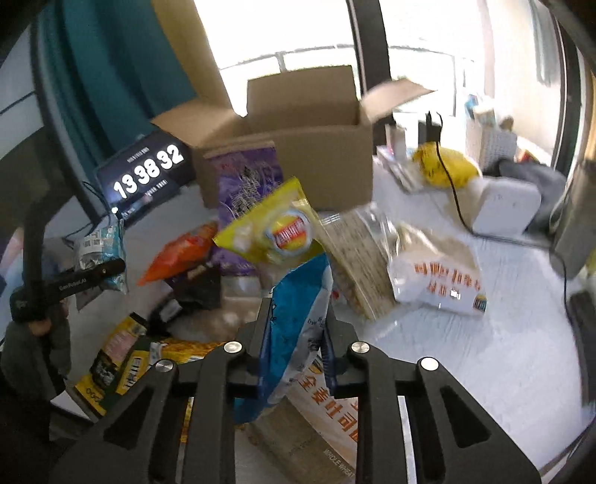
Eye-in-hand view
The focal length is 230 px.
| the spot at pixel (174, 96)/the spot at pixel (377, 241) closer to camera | the spot at pixel (377, 241) |
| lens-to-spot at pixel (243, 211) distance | 30.1 centimetres |
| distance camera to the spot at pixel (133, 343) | 21.3 centimetres |
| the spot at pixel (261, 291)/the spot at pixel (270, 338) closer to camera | the spot at pixel (270, 338) |
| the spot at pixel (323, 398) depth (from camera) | 14.3 centimetres |
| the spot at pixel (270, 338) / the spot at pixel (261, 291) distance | 14.8 centimetres |
